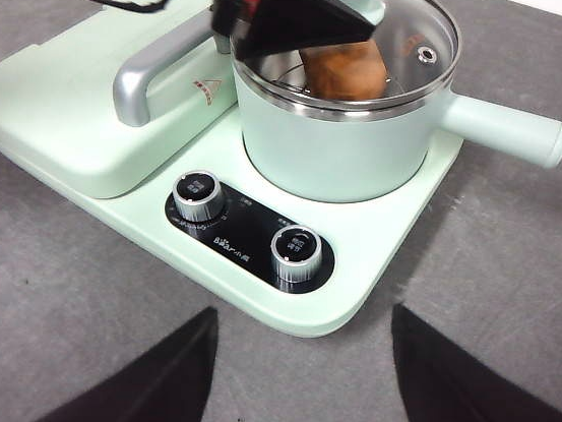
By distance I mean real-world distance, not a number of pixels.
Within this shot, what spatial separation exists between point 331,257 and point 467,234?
149 millimetres

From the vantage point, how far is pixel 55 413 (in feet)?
0.25

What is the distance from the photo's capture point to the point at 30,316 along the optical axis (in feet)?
1.16

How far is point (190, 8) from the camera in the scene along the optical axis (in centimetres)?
44.9

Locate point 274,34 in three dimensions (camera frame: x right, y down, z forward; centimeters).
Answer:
(-0.4, -11.1, 28.8)

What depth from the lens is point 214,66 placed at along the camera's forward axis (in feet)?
1.26

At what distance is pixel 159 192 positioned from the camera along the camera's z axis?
0.35 m

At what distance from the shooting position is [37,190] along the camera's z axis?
43.0cm

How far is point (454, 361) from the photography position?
8.8 cm

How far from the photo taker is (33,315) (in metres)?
0.35

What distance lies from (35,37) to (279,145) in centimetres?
43.9

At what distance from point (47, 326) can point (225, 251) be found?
149 millimetres

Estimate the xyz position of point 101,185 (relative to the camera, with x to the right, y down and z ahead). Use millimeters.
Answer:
(-128, -18, 334)

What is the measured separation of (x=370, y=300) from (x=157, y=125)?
21.0 centimetres

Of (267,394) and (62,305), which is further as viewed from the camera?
(62,305)

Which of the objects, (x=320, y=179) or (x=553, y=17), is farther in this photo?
(x=553, y=17)

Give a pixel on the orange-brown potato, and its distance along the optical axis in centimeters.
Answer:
(344,70), 31.3 centimeters

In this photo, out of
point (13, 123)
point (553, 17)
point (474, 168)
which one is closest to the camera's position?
point (13, 123)
